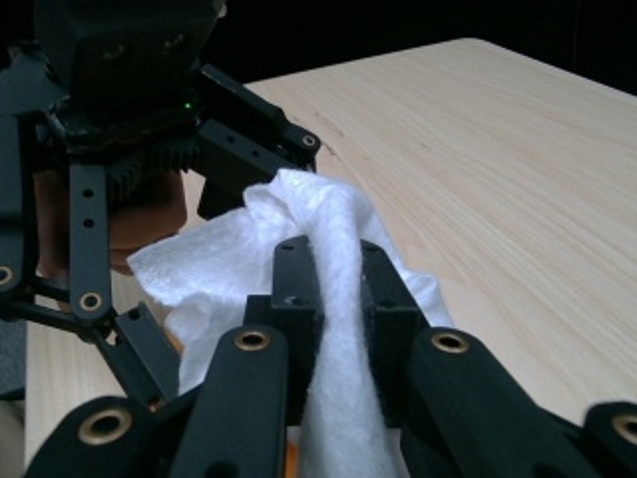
Which is at less depth: the spot at pixel (572,182) or the spot at pixel (82,367)?
[A] the spot at pixel (572,182) [B] the spot at pixel (82,367)
Answer:
B
Let me know whether the spot at pixel (335,267) is farther from the camera than 0.05 m.
[A] No [B] Yes
Answer:
B
how much further is the spot at pixel (32,413) than the spot at pixel (237,355) from the cam
[A] 0.082 m [B] 0.145 m
Answer:
B
